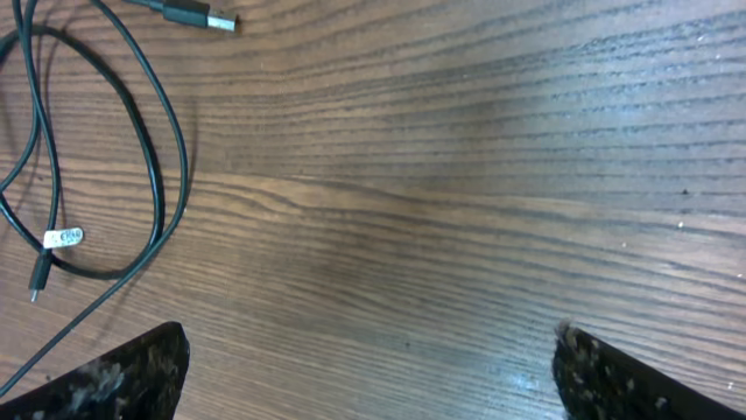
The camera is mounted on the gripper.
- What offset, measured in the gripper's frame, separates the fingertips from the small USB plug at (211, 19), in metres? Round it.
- 0.08 meters to the left, 0.08 meters up, 0.13 meters forward.
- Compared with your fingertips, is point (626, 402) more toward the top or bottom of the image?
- Bottom.
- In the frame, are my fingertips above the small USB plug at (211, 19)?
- No.
